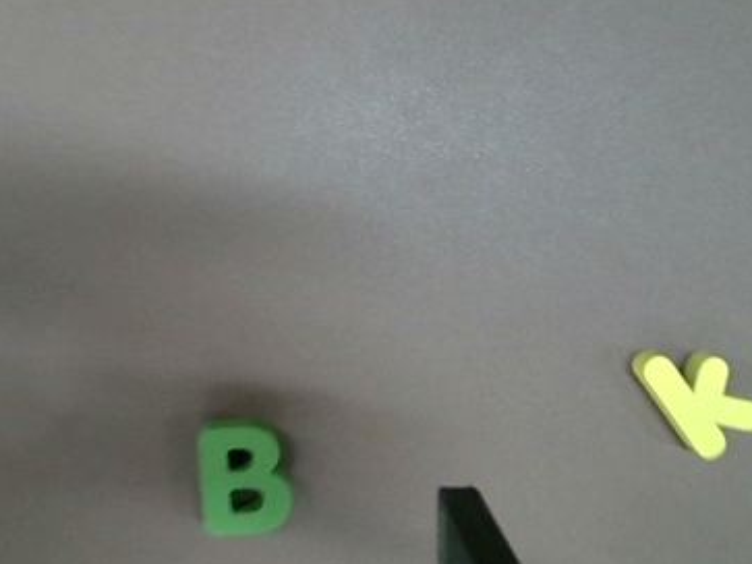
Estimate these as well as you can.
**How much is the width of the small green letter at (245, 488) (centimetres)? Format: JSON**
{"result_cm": 2.3}

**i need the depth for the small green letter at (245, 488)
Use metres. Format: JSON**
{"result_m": 0.223}

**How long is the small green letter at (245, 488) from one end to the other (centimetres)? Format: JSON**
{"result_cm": 3.3}

